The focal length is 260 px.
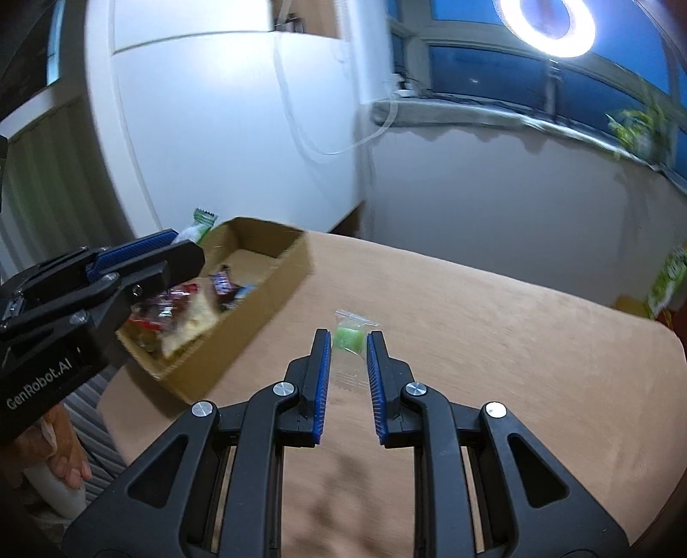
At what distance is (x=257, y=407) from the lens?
0.07 metres

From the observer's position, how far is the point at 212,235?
390 millimetres

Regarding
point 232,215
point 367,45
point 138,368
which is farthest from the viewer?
point 367,45

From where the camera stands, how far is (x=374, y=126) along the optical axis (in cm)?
66.6

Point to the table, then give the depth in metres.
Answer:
(515, 343), 0.242 metres

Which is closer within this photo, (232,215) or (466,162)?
(232,215)

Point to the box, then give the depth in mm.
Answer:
[240, 339], 262 mm

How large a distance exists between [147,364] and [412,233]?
2.606ft

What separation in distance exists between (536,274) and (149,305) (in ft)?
3.04

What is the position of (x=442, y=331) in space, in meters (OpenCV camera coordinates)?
(0.107, 0.065, 0.272)

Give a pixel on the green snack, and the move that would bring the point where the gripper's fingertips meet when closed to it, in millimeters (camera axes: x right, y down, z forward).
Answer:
[199,225], offset (-71, -59, -16)

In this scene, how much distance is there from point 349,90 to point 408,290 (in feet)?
1.95

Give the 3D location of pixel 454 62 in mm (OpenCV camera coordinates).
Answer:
(564, -1076, 952)

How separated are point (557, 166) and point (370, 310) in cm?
62.3

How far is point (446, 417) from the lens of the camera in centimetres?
6.6

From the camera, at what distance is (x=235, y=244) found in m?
0.43

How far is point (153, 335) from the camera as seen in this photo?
0.899ft

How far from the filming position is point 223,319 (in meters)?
0.23

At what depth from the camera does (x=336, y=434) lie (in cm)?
19.7

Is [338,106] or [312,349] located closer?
[312,349]
